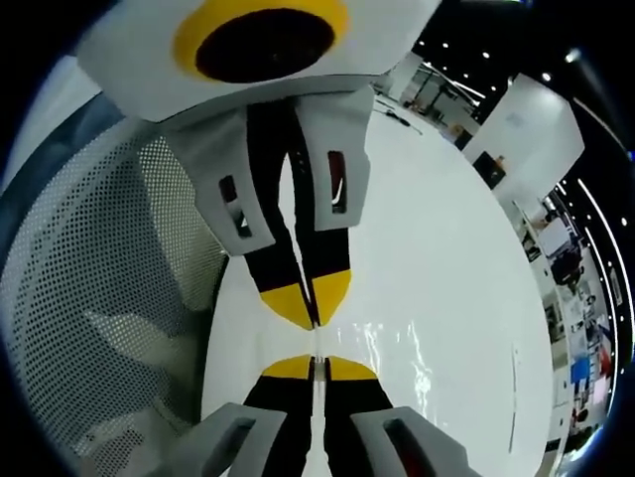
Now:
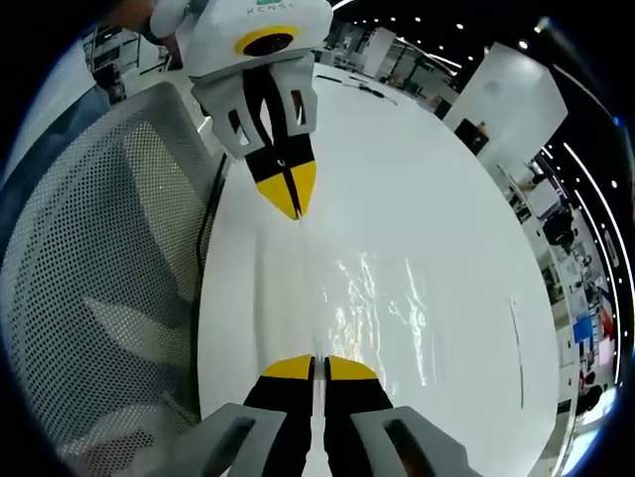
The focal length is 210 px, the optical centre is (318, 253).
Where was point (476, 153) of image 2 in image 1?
[492, 188]
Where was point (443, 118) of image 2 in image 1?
[462, 149]
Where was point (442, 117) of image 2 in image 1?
[461, 148]
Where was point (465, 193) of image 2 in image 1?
[480, 235]
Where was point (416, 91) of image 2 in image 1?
[437, 118]
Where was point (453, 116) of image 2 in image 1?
[473, 148]
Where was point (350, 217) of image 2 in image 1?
[366, 262]
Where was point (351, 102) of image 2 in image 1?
[377, 130]
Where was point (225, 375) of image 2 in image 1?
hidden
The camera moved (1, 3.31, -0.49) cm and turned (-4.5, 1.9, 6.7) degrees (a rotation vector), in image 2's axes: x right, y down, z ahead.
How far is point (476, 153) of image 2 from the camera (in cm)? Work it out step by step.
In image 1: (492, 188)
Lens distortion: too large to triangulate
Estimated depth: about 157.0 cm
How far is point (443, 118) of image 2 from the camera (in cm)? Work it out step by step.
In image 1: (462, 149)
Lens distortion: too large to triangulate
Estimated depth: about 180.9 cm
